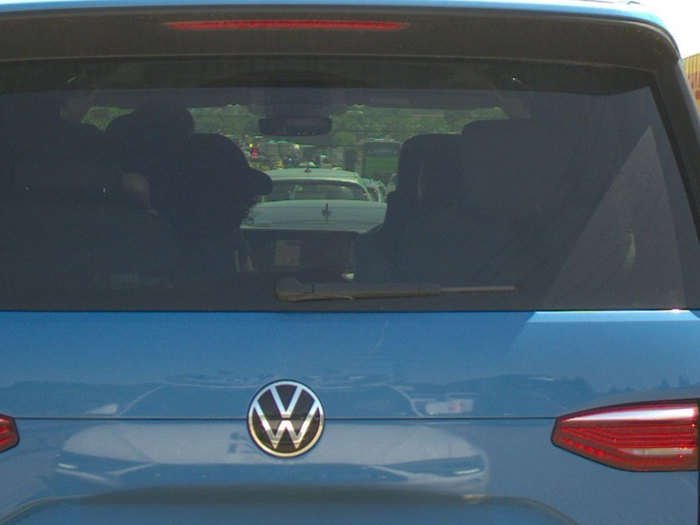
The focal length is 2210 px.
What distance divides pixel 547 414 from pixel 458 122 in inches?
20.9

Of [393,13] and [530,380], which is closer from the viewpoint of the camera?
[530,380]

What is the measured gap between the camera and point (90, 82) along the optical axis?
3927 millimetres

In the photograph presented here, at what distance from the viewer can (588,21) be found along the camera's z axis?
4.55m

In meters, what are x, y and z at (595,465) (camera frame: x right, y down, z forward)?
(0.43, 0.35, 3.86)

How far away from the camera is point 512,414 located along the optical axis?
12.5 feet

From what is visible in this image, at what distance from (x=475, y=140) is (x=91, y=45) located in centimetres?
68

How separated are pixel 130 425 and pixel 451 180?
77 cm

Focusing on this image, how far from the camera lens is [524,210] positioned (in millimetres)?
3913

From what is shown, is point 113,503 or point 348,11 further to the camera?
point 348,11

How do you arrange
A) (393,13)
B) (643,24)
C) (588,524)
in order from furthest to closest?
1. (393,13)
2. (643,24)
3. (588,524)

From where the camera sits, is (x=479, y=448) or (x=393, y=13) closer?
(x=479, y=448)

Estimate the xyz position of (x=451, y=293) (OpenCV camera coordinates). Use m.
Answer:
(0.17, 0.05, 3.79)

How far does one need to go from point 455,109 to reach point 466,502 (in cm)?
69

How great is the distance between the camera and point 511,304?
3.84m

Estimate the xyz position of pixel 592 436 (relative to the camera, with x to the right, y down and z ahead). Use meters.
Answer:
(0.41, 0.30, 3.79)

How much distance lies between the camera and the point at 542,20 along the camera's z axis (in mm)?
4588

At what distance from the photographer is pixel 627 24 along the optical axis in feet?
14.1

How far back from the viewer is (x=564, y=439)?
12.5 ft

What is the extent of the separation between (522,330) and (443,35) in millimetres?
520

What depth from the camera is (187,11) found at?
447 cm

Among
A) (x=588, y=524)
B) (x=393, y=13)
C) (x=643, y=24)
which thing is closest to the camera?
(x=588, y=524)

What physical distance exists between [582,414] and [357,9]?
102 cm
